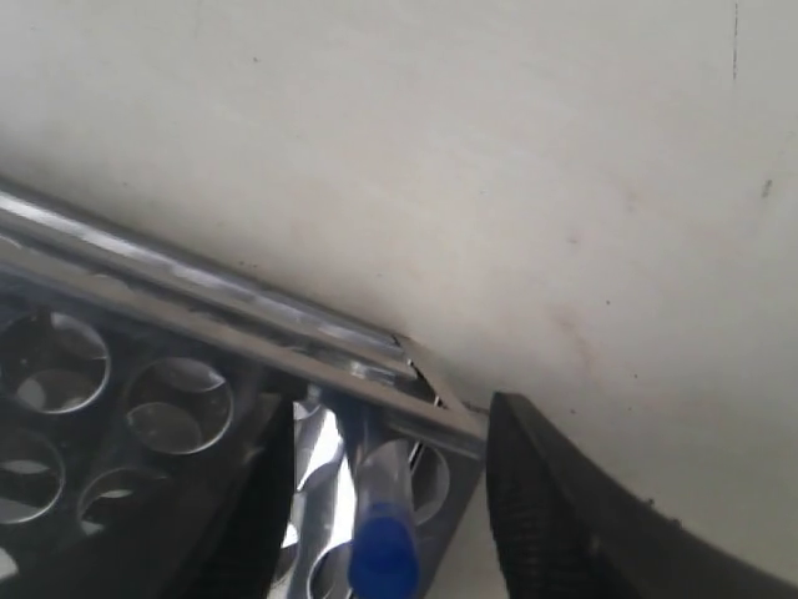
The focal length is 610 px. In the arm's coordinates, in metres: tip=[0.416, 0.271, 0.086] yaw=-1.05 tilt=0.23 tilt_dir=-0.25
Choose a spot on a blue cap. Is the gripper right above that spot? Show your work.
Blue cap: at (383, 564)
Where the gripper would land: (380, 400)
Error right in the image: about -0.005 m
Error up in the image: about -0.015 m
Image right, in the arm's axes = (cos(yaw), sin(yaw)) = (cos(-1.05), sin(-1.05)) = (0.498, -0.867)
Image up, in the arm's axes = (-sin(yaw), cos(yaw)) = (0.867, 0.498)
Move = error right * image right + error up * image up = -0.005 * (0.498, -0.867) + (-0.015) * (0.867, 0.498) = (-0.015, -0.003) m
Target = tip + move = (0.416, 0.271) + (-0.015, -0.003) = (0.401, 0.268) m
Distance to move = sqrt((-0.015)^2 + (-0.003)^2) = 0.015 m
Lined up (within 0.02 m)? 0.015 < 0.02, so yes
